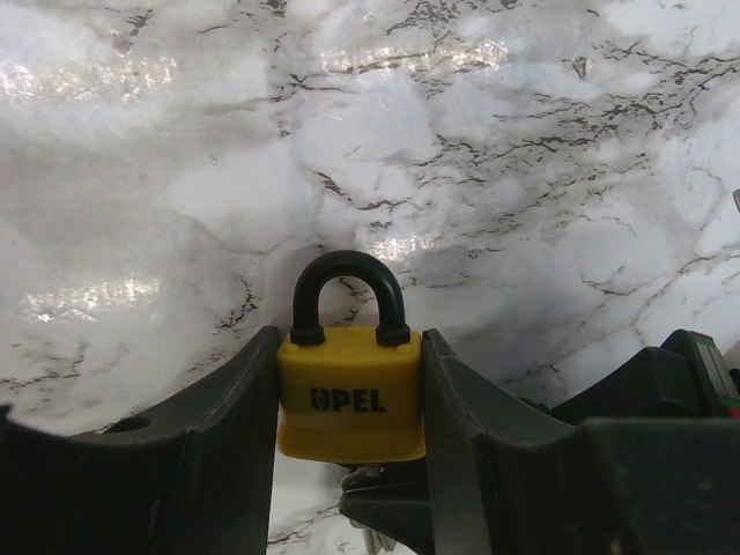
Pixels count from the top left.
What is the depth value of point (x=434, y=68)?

~0.136 m

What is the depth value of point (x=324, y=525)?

~0.188 m

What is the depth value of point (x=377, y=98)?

~0.135 m

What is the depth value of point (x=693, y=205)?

~0.180 m

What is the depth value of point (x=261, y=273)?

~0.144 m

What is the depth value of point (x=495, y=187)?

~0.155 m

